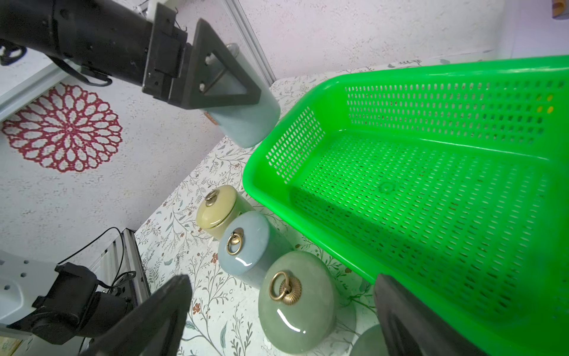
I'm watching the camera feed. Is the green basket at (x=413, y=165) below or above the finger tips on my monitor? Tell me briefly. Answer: The green basket at (x=413, y=165) appears above the finger tips in the photo.
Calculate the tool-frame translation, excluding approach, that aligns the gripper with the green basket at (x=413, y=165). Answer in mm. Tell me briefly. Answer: You'd move 199 millimeters right and 36 millimeters down.
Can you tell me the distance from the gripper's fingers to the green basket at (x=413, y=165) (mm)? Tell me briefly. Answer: My estimate: 296 millimeters.
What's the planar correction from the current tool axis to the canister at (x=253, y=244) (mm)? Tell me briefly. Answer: You'd move 36 millimeters left and 92 millimeters down.
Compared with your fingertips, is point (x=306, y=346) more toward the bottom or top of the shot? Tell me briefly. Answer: Point (x=306, y=346) is nearer the bottom of the shot than the fingertips.
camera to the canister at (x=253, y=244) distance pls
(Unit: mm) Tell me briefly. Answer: It's about 244 millimeters away.
